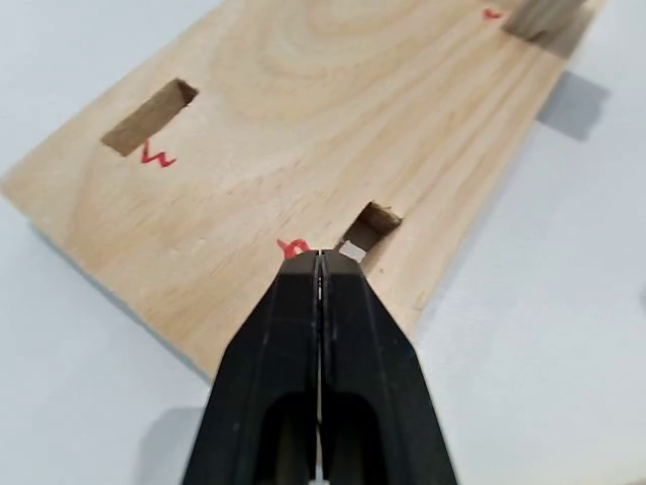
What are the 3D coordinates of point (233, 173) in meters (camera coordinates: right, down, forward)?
(-0.034, -0.030, 0.118)

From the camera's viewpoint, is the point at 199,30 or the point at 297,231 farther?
the point at 199,30

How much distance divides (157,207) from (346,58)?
0.342 feet

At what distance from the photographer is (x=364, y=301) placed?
68 millimetres

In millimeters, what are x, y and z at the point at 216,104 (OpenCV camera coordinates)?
(-44, -61, 129)

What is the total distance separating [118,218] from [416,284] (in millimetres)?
107

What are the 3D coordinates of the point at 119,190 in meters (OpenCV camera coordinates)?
(-0.074, -0.022, 0.113)

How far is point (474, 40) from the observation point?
0.471ft

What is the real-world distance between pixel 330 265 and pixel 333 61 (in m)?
0.106

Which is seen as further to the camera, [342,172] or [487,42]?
[487,42]

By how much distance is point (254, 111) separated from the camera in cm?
12.8

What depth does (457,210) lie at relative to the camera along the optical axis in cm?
11.4

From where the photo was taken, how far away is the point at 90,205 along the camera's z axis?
0.363 ft

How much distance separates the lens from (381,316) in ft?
0.217

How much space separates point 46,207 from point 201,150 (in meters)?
0.058

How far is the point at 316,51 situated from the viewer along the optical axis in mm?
140

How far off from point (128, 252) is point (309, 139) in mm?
78

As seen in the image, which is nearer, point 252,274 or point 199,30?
point 252,274

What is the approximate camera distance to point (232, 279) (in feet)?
0.340

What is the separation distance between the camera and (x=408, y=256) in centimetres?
10.8

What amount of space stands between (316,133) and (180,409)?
0.116m
